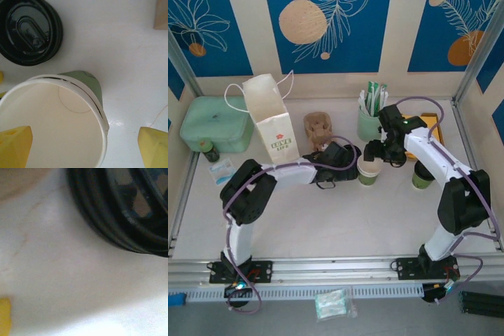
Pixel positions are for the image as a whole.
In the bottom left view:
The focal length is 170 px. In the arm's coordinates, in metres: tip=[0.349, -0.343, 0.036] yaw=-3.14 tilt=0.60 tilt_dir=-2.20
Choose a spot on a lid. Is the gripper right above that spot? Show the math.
Lid: pixel (155, 194)
Going straight down, the gripper lands at: (92, 299)
Offset right in the picture ≈ 0.023 m
Offset up in the picture ≈ 0.058 m
Picture right, in the arm's axes = (cos(yaw), sin(yaw)) = (cos(-3.14), sin(-3.14)) = (-1.000, -0.002)
Picture up, in the arm's axes = (-sin(yaw), cos(yaw)) = (0.002, -1.000)
Move = offset right × picture right + offset up × picture up = 0.023 × (-1.000, -0.002) + 0.058 × (0.002, -1.000) = (-0.023, -0.058) m
Target = tip + move = (0.349, -0.343) + (-0.023, -0.058) = (0.326, -0.401) m
Length of the move = √((-0.023)² + (-0.058)²) = 0.062 m
Lined up (within 0.02 m)? 0.062 ≥ 0.02, so no
